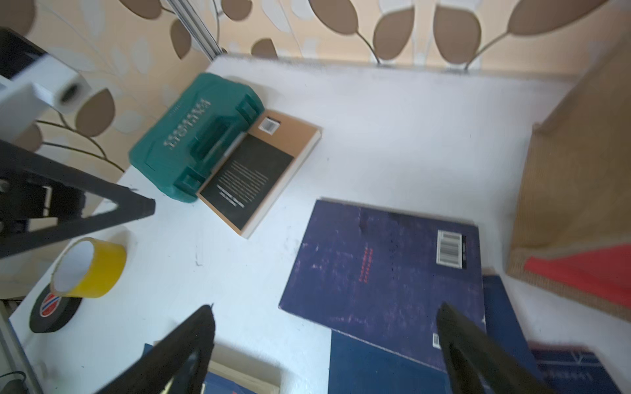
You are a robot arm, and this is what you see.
Q: Compared with the dark purple book seen at (380, 266), does the brown book seen at (242, 189) need the focus ring turned more toward minimum focus?
A: no
Q: If the screen darkens row by row starting at the bottom, which of the brown book seen at (242, 189) or the dark purple book seen at (380, 266) goes dark first?
A: the dark purple book
Q: If a visual-servo error is the brown book seen at (242, 189)'s pixel position minus the dark purple book seen at (380, 266)'s, does the x part of that error point right or left?
A: left
Q: If this were one lens of a stereo pair, which would show the larger disparity between left and right images: the dark purple book seen at (380, 266) or the brown book seen at (242, 189)?
A: the dark purple book
Q: Is it wrong to say that the dark purple book seen at (380, 266) sits right of the brown book seen at (242, 189) from the camera's point of view?
A: no
